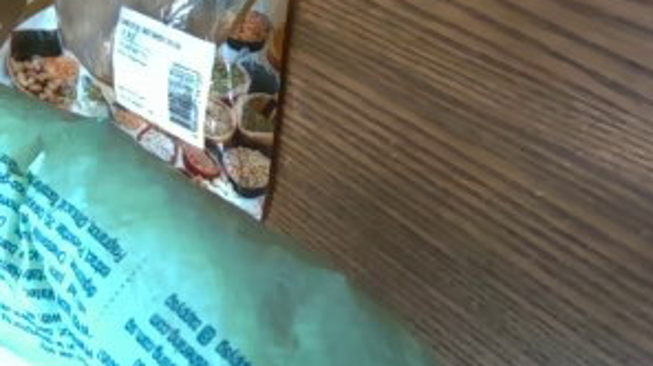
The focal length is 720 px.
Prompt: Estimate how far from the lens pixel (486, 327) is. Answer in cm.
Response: 21.4 cm.

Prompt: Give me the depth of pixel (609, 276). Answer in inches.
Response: 7.6 in.

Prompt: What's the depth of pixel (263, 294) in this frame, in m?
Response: 0.080 m.

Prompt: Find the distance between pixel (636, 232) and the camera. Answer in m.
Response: 0.191 m.

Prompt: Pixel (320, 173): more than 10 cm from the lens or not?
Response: Yes.

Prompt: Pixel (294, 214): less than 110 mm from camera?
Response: No.

